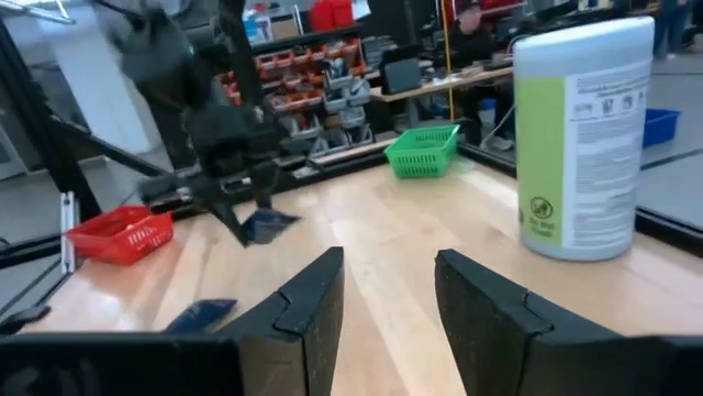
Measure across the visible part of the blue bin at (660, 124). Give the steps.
True size ≈ 22.3 cm
Edges: (660, 141), (663, 110)
Size in pixels = √((663 - 660)² + (141 - 110)²) = 31 px
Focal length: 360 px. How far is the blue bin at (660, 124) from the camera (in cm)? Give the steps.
Depth = focal length × true size / size in pixels = 360 × 22.3 / 31 = 259.0 cm
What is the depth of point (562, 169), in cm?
32.4
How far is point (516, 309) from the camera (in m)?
0.065
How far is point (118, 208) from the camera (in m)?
0.654
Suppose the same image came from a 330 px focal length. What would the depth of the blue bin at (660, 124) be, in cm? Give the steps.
Depth = focal length × true size / size in pixels = 330 × 22.3 / 31 = 237.4 cm
